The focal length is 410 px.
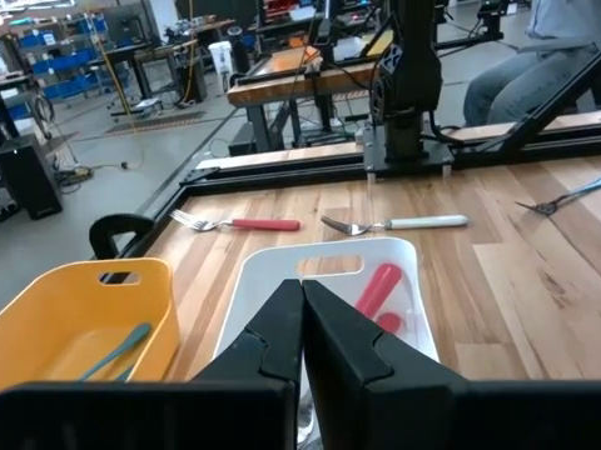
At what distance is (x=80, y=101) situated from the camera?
17.933 ft

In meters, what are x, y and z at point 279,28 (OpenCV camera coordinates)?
(-0.161, -1.480, 3.043)

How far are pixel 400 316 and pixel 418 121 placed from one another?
35.2 cm

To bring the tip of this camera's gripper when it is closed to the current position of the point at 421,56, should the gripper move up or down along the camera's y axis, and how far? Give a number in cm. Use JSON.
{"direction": "up", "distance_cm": 24.1}

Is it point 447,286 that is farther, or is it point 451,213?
point 451,213

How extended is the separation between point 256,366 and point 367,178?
0.591 m

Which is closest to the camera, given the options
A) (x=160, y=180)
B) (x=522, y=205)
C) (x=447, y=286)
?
(x=447, y=286)

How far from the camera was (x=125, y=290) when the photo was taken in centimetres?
38.2

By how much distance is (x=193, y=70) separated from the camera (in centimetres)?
556.4

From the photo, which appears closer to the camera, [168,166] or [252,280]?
[252,280]

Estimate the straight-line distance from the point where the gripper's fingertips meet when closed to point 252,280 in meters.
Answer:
0.236

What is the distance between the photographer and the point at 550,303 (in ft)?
1.189

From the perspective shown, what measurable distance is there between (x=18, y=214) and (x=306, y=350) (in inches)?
157.96

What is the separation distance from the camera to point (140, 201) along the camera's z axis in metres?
3.090

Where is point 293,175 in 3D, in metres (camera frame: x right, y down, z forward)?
(-0.013, -0.080, 0.663)

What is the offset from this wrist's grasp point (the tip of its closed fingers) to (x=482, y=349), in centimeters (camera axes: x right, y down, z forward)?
(14.1, 7.8, 21.9)

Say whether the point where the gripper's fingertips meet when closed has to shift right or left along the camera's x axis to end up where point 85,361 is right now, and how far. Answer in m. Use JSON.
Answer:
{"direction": "left", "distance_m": 0.203}

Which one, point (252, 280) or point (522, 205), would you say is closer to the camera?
point (252, 280)

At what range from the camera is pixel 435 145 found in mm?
651

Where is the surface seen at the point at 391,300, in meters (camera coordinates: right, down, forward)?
(0.077, 0.065, 0.355)

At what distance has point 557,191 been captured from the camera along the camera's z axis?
52.3 cm

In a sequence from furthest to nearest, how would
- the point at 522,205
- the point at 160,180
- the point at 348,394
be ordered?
the point at 160,180 > the point at 522,205 > the point at 348,394

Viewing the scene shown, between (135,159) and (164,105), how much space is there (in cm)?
195.6

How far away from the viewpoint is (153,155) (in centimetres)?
409.2

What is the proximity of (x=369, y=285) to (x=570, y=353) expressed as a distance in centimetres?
15.2

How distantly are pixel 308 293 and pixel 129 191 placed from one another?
3.557 m

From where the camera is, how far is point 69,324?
1.271 feet
